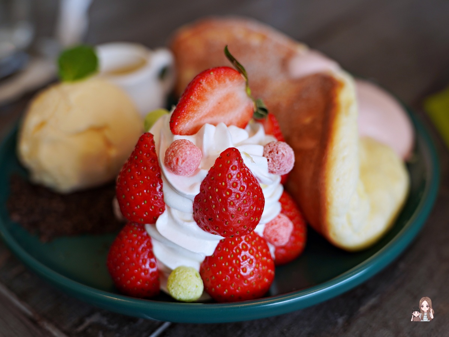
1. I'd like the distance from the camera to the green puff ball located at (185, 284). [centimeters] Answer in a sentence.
The depth is 25 centimeters.
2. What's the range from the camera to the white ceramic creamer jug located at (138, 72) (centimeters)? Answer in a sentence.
The camera is 36 centimeters from the white ceramic creamer jug located at (138, 72).
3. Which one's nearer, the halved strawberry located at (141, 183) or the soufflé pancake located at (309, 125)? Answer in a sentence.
That's the halved strawberry.
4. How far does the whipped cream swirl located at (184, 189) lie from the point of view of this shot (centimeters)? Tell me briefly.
25 centimeters, roughly.
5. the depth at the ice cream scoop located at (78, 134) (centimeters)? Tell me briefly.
Roughly 32 centimeters from the viewpoint.
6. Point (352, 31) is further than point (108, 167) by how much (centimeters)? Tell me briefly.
Just about 16 centimeters.
